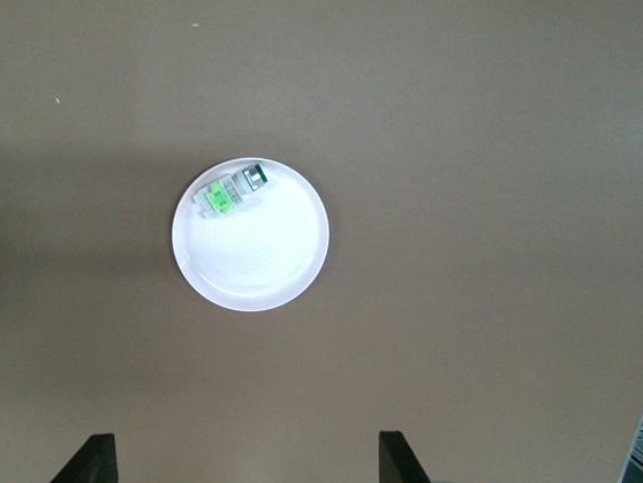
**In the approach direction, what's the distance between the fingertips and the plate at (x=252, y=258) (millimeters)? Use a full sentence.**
Along the gripper's pointing direction, the plate at (x=252, y=258) lies ahead of the fingertips by 390 millimeters.

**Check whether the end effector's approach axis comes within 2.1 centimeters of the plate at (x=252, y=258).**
No

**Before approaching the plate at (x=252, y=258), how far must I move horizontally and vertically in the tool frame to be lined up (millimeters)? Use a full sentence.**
The alignment correction needed for the plate at (x=252, y=258) in gripper coordinates is 15 millimeters to the left and 39 millimeters up.

